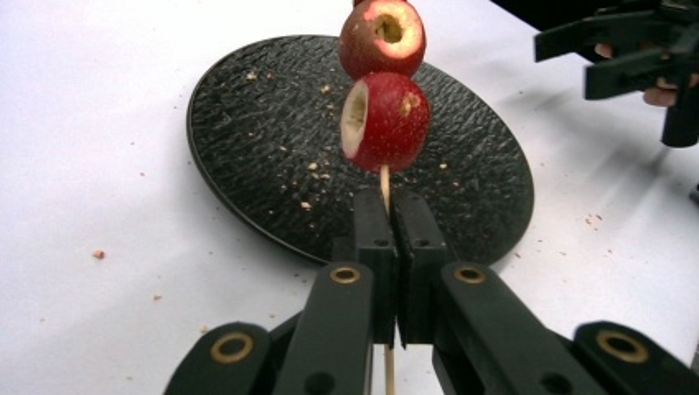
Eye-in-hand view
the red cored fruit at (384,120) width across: 2.4 cm
